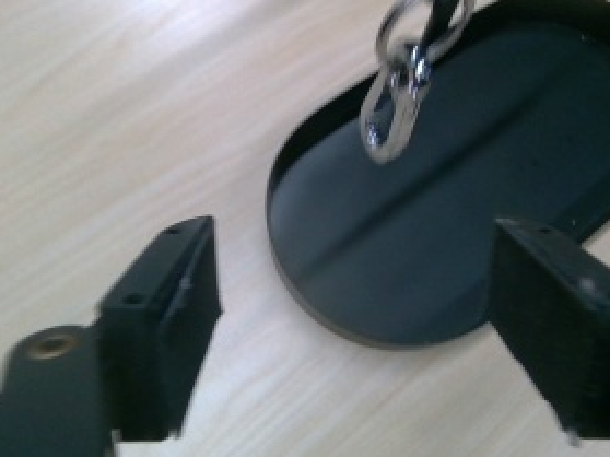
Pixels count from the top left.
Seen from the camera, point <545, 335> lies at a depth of 0.081 m.
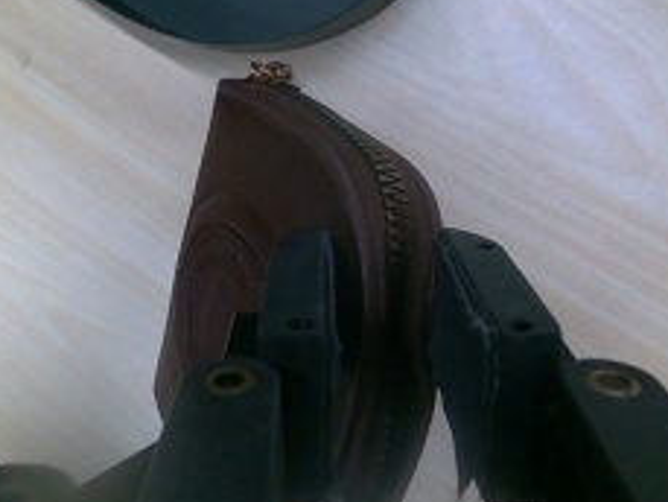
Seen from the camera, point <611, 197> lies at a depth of 0.212 m.
